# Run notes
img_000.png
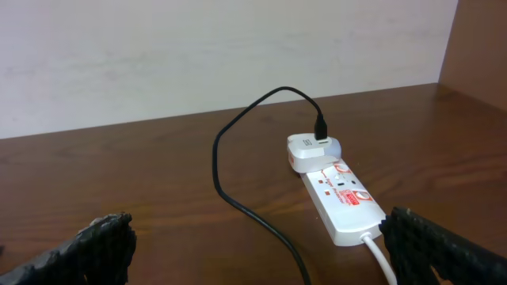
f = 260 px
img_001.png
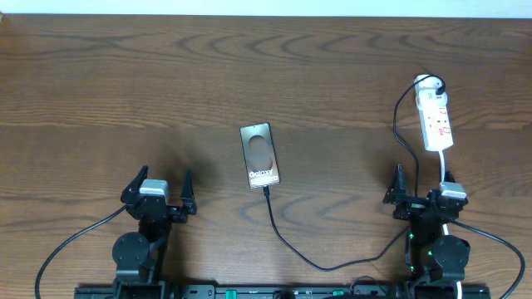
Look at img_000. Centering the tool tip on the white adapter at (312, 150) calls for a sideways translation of 79 mm right.
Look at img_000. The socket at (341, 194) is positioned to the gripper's right.
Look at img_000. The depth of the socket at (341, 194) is 304 mm.
